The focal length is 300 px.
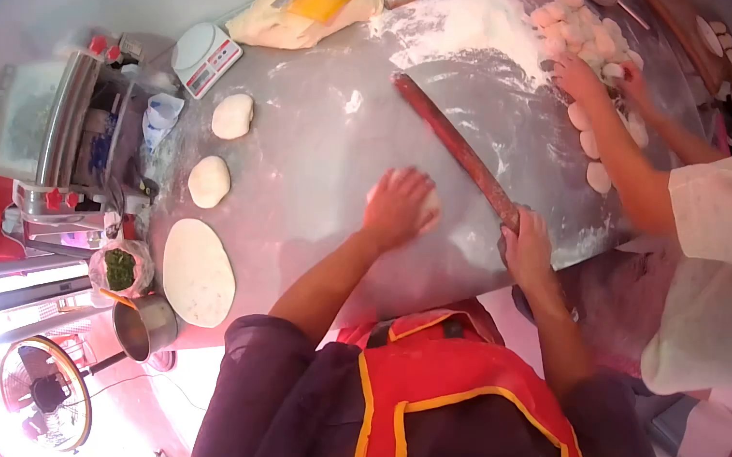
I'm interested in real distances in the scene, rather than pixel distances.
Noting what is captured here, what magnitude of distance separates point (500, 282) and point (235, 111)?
63.8cm

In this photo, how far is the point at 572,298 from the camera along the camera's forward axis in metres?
0.566

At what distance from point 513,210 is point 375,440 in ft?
1.356

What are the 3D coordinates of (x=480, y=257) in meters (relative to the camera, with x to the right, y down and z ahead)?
(0.202, 0.051, 0.498)

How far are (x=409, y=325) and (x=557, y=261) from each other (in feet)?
1.005

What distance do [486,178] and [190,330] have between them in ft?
2.235

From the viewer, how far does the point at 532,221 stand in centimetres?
42.9

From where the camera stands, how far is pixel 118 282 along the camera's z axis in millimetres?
586

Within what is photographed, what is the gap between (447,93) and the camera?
49.3 centimetres

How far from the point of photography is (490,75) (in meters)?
0.481

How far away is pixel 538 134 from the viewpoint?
1.557 ft

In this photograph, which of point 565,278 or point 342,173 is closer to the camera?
point 342,173

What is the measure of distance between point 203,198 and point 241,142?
5.36 inches

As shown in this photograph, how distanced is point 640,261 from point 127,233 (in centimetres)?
114.1

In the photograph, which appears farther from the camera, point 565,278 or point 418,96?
point 565,278

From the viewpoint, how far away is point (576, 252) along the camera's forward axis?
0.468m

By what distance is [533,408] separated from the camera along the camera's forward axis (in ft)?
0.592

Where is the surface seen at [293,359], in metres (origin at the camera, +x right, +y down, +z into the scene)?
(-0.070, 0.123, 0.255)

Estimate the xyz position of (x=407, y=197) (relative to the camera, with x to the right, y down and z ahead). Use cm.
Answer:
(6.5, -4.8, 45.8)

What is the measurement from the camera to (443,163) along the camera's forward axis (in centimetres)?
50.5
